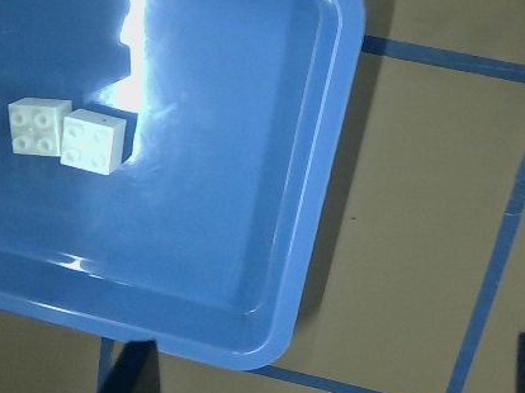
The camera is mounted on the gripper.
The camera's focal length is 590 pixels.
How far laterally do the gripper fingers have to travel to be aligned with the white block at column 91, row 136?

Left: 13.3 cm.

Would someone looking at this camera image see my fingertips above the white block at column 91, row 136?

No.

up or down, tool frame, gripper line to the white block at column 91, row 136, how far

Up: 3.6 cm.

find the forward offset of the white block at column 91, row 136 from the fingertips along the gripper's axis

20.2 cm.

